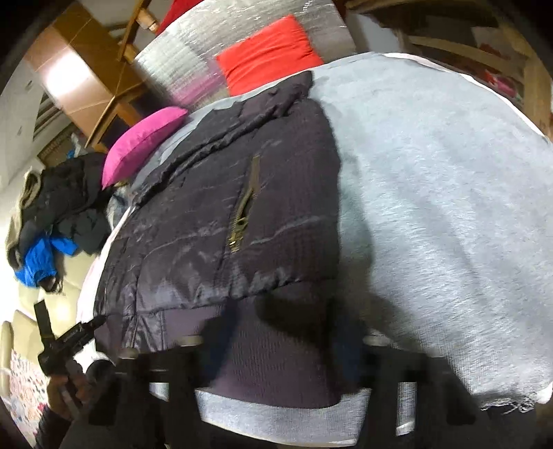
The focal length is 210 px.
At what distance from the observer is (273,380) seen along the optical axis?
9.7 cm

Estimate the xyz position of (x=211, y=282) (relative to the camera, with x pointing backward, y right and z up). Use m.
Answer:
(-0.152, -0.051, -0.030)

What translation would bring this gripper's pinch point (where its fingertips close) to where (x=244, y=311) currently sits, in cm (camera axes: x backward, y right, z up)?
(0.4, -2.2, -0.6)

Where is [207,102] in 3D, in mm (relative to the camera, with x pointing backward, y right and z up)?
(-922, -387, 750)

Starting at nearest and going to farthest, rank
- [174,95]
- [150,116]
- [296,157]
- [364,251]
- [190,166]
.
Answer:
[364,251] → [296,157] → [190,166] → [150,116] → [174,95]

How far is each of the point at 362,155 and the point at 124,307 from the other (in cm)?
33.5

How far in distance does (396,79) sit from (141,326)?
540 mm

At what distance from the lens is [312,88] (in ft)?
1.206

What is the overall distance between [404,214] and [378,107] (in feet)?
0.649

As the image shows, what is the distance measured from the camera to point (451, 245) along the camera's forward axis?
0.105 m

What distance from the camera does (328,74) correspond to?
0.402m

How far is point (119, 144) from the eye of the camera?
539 mm

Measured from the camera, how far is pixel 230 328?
101 mm

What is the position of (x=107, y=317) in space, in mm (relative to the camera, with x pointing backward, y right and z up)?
(-241, -272, -120)

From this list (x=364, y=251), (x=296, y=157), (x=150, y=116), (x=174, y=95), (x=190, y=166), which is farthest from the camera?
(x=174, y=95)

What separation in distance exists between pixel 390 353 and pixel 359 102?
0.330 metres

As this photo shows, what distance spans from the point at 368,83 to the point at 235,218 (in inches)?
13.92

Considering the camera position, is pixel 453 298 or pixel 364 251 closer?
pixel 453 298

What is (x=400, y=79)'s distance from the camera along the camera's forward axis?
252 millimetres

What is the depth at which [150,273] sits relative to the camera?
20.3 centimetres

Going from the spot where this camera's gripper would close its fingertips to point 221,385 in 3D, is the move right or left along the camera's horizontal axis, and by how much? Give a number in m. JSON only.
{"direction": "left", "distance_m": 0.037}

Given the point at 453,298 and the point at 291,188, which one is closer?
the point at 453,298

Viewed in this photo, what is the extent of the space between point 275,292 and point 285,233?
37 mm

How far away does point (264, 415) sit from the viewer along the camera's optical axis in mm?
105

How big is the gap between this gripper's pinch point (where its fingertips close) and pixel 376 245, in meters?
0.074

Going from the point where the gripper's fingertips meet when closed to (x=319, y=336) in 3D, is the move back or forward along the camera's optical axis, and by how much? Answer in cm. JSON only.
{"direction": "back", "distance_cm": 3.0}
